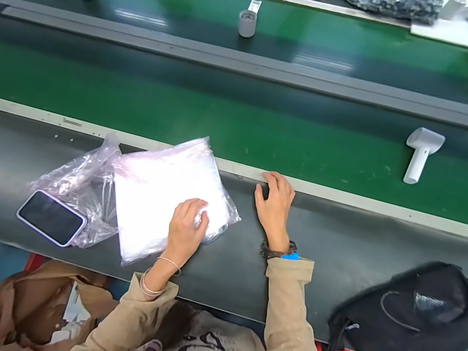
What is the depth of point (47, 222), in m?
0.471
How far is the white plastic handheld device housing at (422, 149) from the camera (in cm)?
56.2
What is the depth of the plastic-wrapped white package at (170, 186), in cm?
49.5
